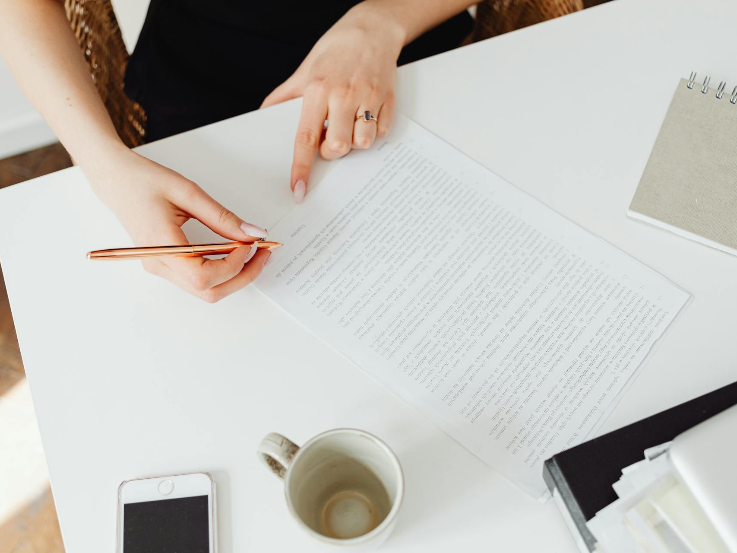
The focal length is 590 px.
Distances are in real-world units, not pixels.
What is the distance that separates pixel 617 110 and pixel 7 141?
154cm

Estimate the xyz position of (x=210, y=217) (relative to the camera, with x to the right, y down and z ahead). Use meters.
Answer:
(-0.16, -0.06, 0.61)

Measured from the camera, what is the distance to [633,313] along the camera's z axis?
605 mm

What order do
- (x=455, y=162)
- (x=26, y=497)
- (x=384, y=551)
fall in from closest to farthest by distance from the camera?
(x=384, y=551)
(x=455, y=162)
(x=26, y=497)

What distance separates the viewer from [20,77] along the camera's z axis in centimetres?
73

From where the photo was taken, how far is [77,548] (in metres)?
0.51

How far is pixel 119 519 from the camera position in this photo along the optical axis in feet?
1.67

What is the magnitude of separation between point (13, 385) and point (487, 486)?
1.21m

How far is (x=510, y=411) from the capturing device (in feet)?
1.81

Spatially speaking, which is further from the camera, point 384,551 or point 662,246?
point 662,246

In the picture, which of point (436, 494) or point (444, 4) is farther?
point (444, 4)

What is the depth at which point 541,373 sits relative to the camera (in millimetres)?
569

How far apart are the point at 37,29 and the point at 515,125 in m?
0.61

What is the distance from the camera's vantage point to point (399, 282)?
2.02 feet

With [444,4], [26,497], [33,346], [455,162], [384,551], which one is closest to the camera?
[384,551]

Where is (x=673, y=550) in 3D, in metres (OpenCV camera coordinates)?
(0.21, 0.19, 0.42)

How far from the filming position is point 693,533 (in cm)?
41

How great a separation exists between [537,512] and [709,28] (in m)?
0.68

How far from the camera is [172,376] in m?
0.57

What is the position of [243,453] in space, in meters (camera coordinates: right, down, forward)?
(-0.11, 0.16, 0.54)

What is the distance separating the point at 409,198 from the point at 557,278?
0.18 metres

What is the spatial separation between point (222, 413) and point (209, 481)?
6 cm

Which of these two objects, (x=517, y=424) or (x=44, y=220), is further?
(x=44, y=220)
